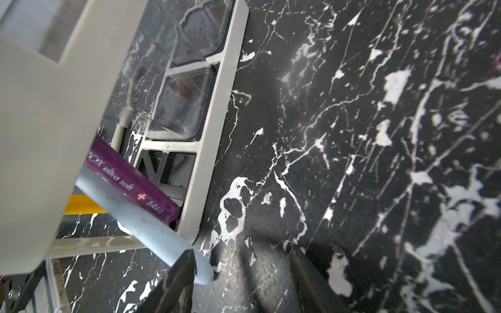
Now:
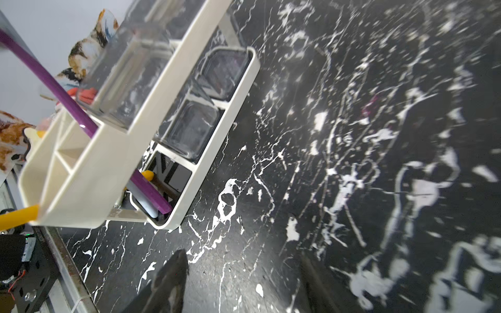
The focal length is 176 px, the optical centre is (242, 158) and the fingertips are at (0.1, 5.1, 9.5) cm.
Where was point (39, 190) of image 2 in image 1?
out of view
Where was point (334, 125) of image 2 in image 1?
[427, 92]
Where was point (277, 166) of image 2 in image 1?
[314, 162]
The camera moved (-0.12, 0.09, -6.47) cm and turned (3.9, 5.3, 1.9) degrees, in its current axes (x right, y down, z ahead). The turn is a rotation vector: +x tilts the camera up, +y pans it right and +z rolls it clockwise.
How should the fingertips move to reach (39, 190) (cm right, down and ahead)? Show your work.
Same point in image 1: out of view, so can't triangulate
Depth by eye: about 13.6 cm
Right of the camera = (x - centre x) * depth / focal length = (39 - 242) * 13.6 / 176 = -15.7 cm
Down from the camera = (y - centre y) * depth / focal length = (190 - 158) * 13.6 / 176 = 2.5 cm
Offset = (right, down, depth) - fingertips = (-15.7, 2.5, 13.6) - (0.1, 5.1, 9.5) = (-15.8, -2.6, 4.1) cm
Between the fingers? no
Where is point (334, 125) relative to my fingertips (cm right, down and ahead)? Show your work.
Same point in image 1: (427, 92)
Lens distortion: small
With the camera's turn undone = (427, 92) rotated by (-3.9, -5.3, -1.9) degrees = (390, 105)
Shift in x = 390 - 334 = 56 px
Pixels from centre = 390 - 242 = 148 px
Depth = (focal length * move right - pixels from centre * move ahead) / shift = (176 * (-0.12) - 148 * (-6.47)) / 56 = (-21.12 - (-957.56)) / 56 = 936.44 / 56 = 16.7 cm
Right of the camera: about 8.8 cm
Down from the camera: about -2.9 cm
Offset = (right, down, depth) - fingertips = (8.8, -2.9, 16.7) - (0.1, 5.1, 9.5) = (8.7, -8.0, 7.2) cm
Between the fingers? no
